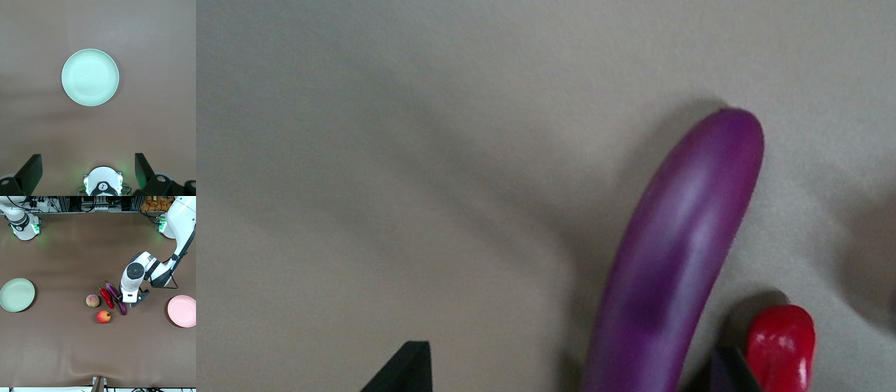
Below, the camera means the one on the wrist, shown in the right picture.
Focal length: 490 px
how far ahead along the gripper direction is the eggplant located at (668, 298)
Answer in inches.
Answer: 0.6 inches
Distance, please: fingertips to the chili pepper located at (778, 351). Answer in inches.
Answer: 3.4 inches
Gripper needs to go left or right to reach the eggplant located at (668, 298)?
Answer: Right
